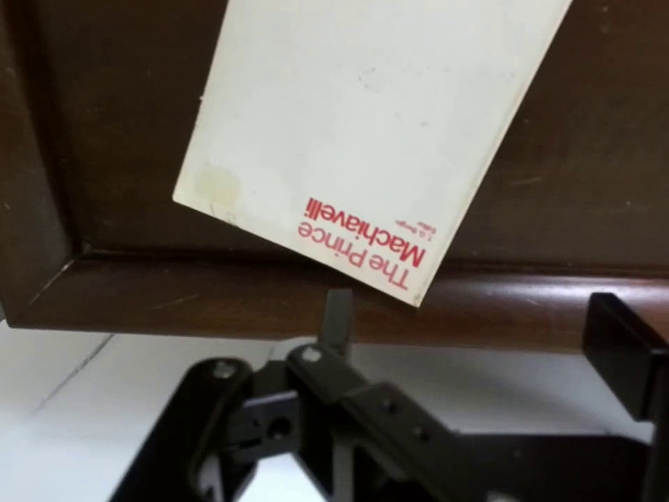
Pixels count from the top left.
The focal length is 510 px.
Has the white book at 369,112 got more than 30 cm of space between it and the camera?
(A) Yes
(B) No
B

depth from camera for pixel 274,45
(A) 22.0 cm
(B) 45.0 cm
A

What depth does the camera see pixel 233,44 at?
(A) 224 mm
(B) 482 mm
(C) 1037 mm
A

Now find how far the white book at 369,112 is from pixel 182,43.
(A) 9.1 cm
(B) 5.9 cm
A

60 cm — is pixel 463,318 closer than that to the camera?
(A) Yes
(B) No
A

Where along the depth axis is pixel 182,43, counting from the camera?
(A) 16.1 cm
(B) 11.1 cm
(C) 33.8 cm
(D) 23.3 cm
D

